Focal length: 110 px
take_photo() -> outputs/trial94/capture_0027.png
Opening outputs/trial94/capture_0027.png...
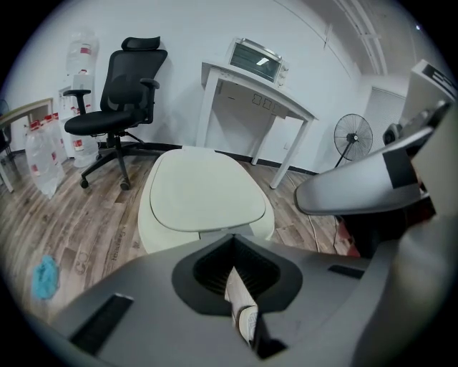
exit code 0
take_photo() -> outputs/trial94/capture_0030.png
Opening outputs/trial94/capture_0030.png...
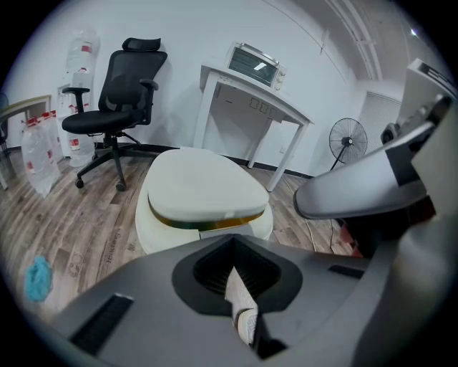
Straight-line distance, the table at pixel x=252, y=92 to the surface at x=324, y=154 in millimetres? Roughly 2195 mm
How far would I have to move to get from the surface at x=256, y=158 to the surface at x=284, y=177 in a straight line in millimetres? Roughly 542 mm
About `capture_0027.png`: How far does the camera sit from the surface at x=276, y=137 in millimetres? Roughly 1295 mm
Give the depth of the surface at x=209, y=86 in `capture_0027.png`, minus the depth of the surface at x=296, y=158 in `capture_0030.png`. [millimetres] -1197 mm
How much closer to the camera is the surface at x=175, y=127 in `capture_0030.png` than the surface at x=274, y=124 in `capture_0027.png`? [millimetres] 230 mm
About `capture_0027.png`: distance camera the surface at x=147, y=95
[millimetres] Roughly 463 mm
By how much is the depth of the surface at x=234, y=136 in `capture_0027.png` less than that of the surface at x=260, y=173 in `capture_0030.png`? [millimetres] 210 mm
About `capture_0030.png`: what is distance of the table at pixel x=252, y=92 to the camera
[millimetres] Roughly 492 mm
